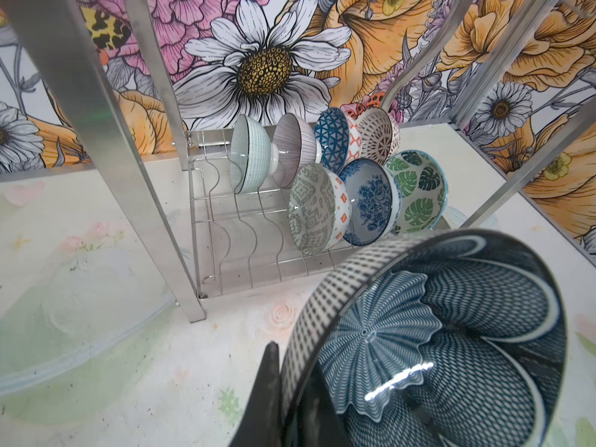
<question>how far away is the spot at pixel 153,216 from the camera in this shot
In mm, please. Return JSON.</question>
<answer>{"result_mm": 165}</answer>
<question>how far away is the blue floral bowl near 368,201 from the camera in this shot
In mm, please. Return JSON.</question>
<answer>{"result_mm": 406}</answer>
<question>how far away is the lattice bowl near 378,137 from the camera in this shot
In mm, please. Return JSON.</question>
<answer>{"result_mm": 435}</answer>
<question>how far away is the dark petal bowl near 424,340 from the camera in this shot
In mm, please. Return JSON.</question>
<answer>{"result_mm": 128}</answer>
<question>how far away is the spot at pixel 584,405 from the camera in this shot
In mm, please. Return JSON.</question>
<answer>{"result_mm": 343}</answer>
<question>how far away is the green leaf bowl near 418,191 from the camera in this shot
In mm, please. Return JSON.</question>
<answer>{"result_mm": 410}</answer>
